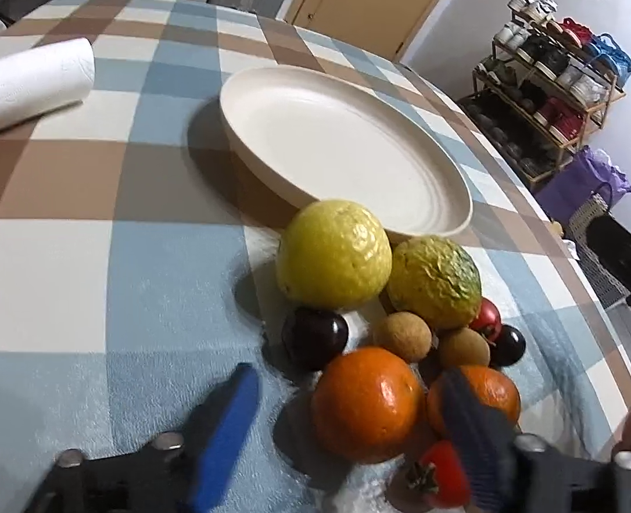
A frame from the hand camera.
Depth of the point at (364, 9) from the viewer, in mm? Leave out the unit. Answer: 2208
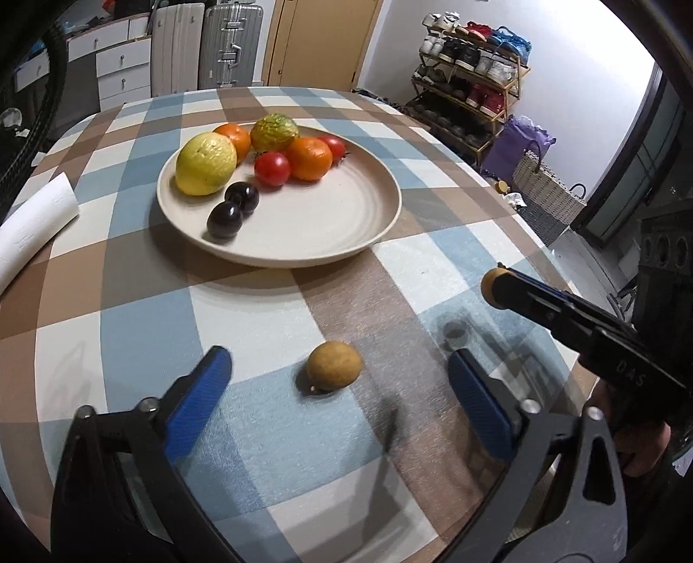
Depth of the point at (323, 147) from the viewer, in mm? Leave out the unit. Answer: 255
